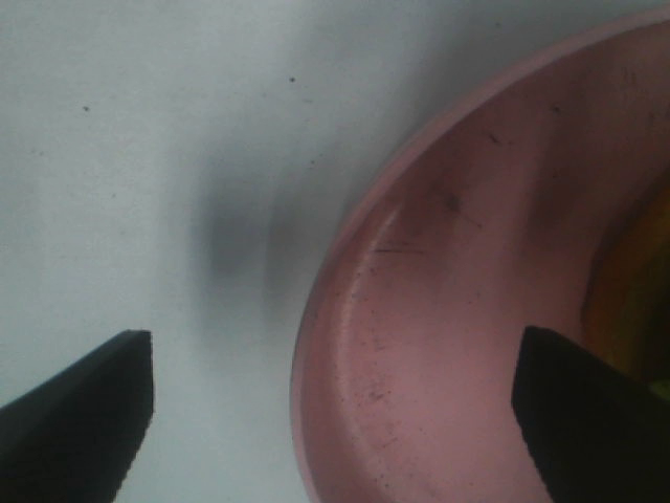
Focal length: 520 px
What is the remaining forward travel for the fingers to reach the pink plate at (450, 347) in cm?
3.9
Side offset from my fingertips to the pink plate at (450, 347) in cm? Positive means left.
-3.7
